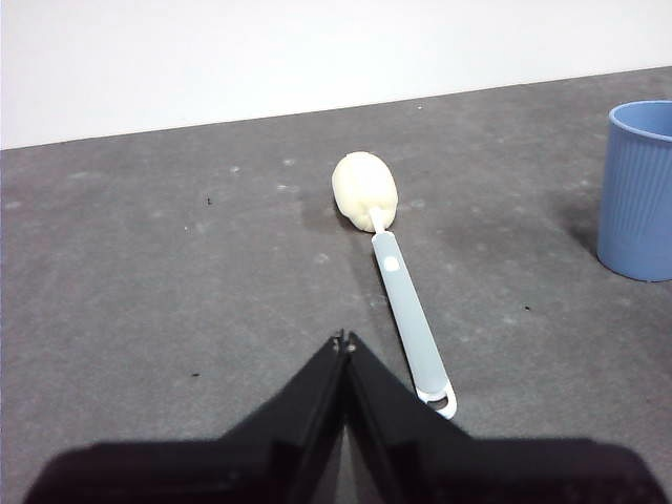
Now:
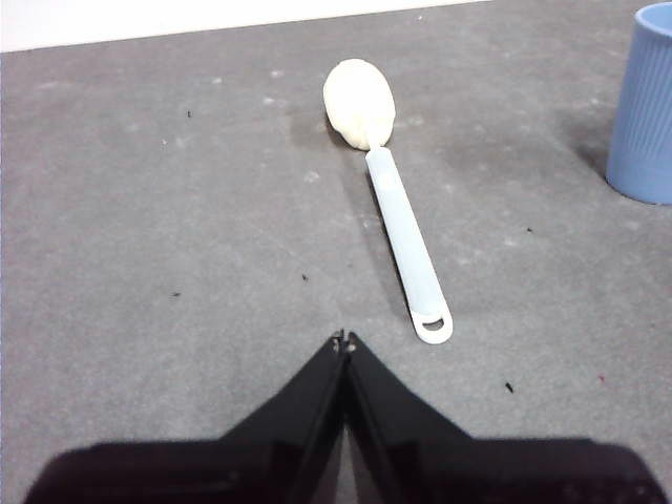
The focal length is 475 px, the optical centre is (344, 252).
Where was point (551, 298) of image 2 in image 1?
[550, 375]
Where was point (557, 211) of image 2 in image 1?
[552, 289]
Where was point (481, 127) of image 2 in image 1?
[478, 209]
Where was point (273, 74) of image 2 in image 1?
[286, 162]
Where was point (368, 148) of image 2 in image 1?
[373, 231]
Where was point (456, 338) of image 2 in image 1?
[460, 416]
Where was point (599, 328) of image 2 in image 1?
[596, 404]
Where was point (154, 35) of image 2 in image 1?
[177, 127]
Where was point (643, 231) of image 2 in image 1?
[635, 308]
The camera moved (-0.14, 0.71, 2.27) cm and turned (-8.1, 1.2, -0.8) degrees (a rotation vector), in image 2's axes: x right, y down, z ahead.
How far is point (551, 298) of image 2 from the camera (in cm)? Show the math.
Same point in image 1: (550, 375)
Lens distortion: small
With the camera's turn undone = (550, 375) rotated by (8.1, -1.2, 0.8) degrees = (532, 307)
Shift in x = 532 - 551 = -19 px
Pixels from centre = 532 - 344 = 188 px
Depth = (focal length * move right - pixels from centre * move ahead) / shift = (475 * (-0.14) - 188 * 2.27) / (-19) = (-66.5 - 426.76) / (-19) = -493.26 / (-19) = 26.0 cm
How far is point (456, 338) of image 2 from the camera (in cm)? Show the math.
Same point in image 1: (460, 416)
Lens distortion: small
With the camera's turn undone = (460, 416) rotated by (8.1, -1.2, 0.8) degrees = (444, 345)
Shift in x = 444 - 456 = -12 px
Pixels from centre = 444 - 344 = 100 px
Depth = (focal length * move right - pixels from centre * move ahead) / shift = (475 * (-0.14) - 100 * 2.27) / (-12) = (-66.5 - 227) / (-12) = -293.5 / (-12) = 24.5 cm
